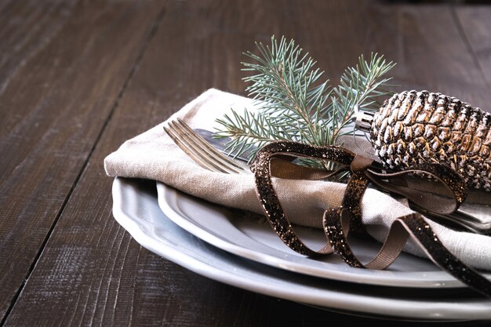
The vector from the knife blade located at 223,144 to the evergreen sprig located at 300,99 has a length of 5 cm.
